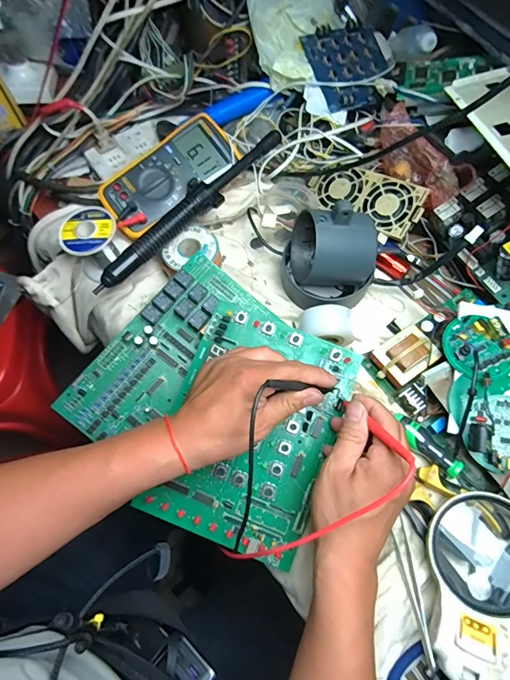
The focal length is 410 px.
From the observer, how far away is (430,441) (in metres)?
0.414

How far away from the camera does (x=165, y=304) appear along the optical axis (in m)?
0.437

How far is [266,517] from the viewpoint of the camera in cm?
38.3

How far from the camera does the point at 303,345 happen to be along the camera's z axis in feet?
1.361

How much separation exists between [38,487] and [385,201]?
45.6 cm

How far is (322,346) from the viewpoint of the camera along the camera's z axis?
415 millimetres

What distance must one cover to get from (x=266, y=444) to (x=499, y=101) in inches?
15.91

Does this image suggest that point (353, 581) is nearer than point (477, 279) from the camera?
Yes

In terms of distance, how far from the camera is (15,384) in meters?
0.705

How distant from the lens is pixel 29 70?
61.5 cm

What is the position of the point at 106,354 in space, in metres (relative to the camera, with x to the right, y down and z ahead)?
(-0.156, 0.015, 0.426)

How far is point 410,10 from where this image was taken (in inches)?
21.51

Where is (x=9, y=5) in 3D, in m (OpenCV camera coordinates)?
(-0.344, -0.468, 0.567)

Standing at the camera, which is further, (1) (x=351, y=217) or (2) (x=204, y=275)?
(2) (x=204, y=275)

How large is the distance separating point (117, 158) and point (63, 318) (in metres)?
0.239

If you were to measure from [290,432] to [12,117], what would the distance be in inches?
23.49

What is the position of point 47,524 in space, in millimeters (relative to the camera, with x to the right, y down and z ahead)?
(-153, 136, 299)

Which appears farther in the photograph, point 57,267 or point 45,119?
point 45,119

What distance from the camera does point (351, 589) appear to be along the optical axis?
0.301 metres

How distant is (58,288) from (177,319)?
0.177m

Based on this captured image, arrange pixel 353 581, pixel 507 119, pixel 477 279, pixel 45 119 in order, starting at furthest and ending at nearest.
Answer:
pixel 45 119 > pixel 477 279 > pixel 507 119 > pixel 353 581

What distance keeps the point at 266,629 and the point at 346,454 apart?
1.097 feet

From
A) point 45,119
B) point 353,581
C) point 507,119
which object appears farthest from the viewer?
point 45,119
